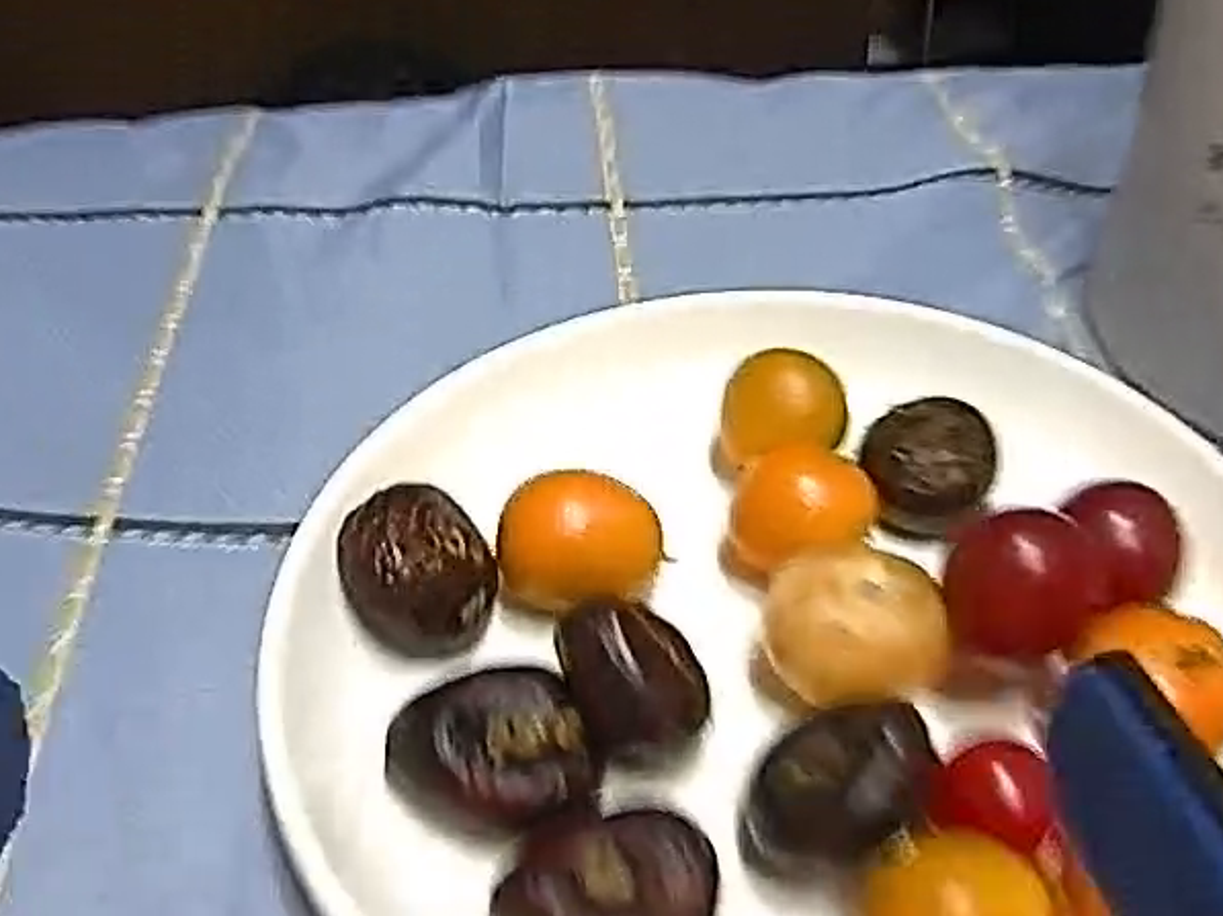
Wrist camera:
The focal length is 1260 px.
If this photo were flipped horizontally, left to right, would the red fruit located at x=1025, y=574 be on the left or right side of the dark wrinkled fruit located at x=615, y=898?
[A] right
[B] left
[B] left
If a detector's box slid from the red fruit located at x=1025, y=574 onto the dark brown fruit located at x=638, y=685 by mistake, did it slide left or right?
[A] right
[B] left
[B] left
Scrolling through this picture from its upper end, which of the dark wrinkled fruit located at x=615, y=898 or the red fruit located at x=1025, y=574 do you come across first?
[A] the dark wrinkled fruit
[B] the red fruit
[B] the red fruit
